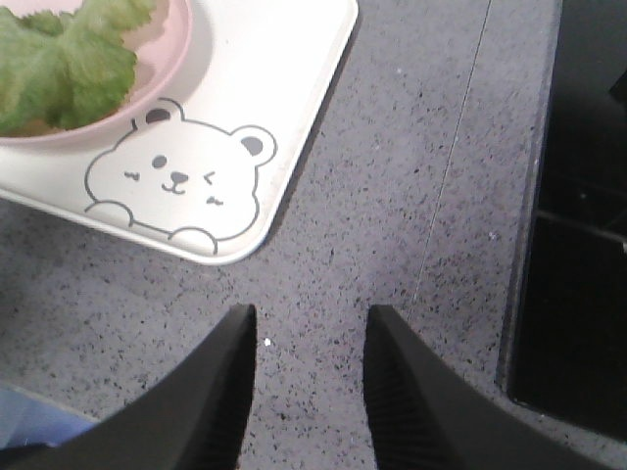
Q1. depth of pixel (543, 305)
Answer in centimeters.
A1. 28.6

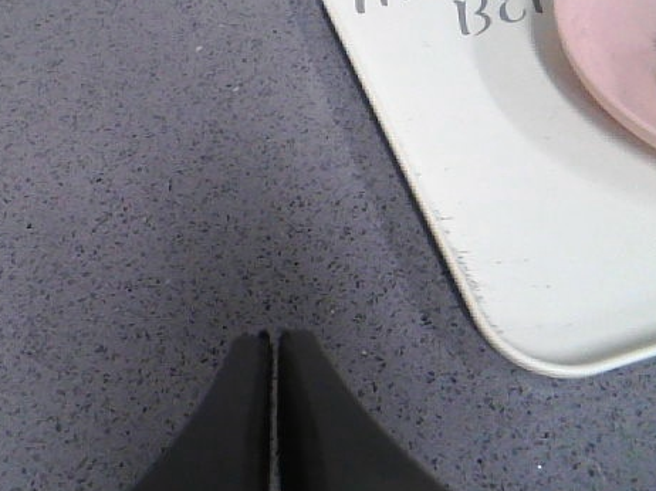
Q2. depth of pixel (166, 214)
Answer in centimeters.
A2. 31.9

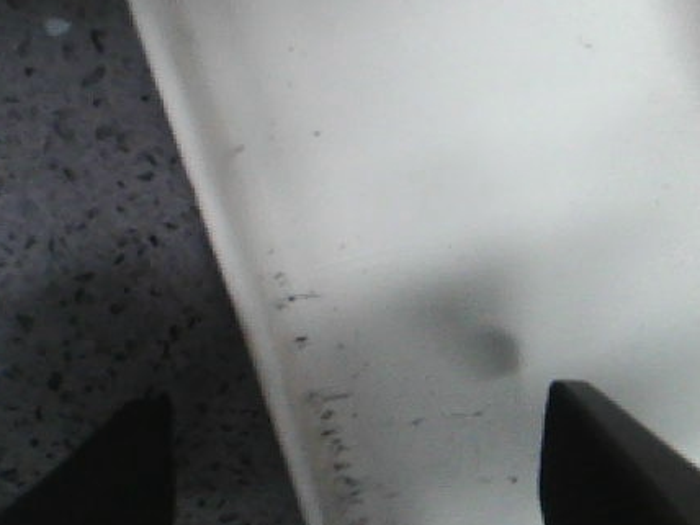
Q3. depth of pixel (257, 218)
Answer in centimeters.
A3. 13.6

